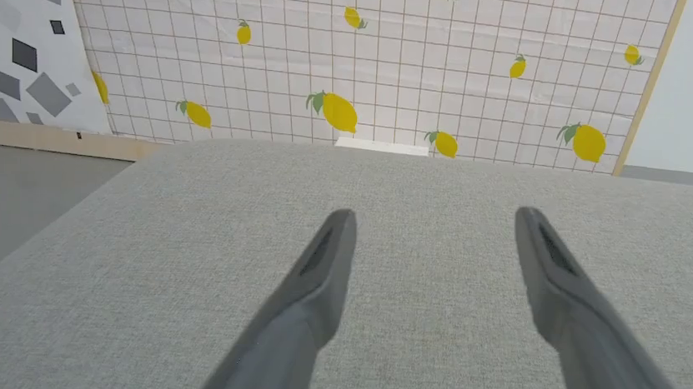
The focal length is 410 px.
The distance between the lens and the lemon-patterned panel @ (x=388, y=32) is 33.8 inches.
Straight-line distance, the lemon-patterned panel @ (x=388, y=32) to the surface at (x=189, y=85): 18.8 inches.
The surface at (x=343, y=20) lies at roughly 34.0 inches from the camera.
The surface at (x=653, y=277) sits 10.7 inches from the camera.
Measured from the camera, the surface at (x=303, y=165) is 16.9 inches away.
